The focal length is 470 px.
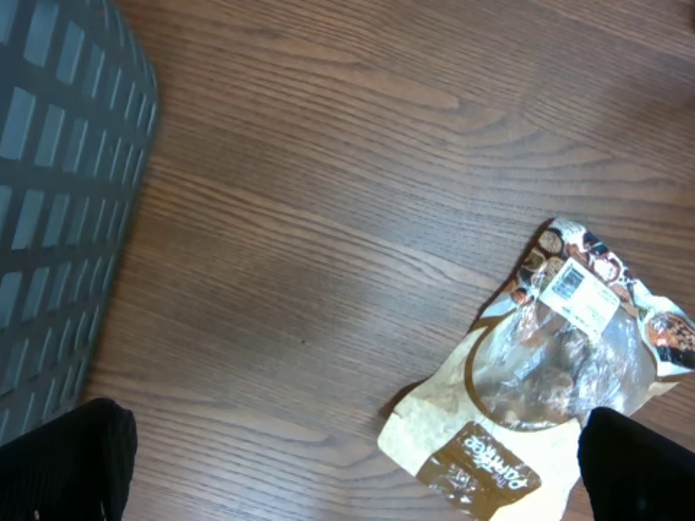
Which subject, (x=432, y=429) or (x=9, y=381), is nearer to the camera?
(x=9, y=381)

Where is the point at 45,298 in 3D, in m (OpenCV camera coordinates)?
(-0.160, 0.020, 0.249)

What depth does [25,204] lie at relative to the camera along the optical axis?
20.3 cm

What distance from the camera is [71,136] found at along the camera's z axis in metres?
0.23

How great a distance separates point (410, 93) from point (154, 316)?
0.27 metres

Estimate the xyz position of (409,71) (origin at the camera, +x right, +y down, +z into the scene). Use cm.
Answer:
(4.8, -14.7, 36.5)

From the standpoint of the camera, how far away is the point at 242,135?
364mm

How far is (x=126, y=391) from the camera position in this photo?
37.3cm

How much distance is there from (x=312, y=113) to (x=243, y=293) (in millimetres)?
149

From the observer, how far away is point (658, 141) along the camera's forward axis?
0.37m

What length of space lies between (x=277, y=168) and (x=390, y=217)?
96 mm

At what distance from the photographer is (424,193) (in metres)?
0.37

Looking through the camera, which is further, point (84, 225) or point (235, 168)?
point (235, 168)

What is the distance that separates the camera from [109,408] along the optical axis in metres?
0.09

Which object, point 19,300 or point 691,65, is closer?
point 19,300

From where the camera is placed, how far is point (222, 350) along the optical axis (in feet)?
1.22
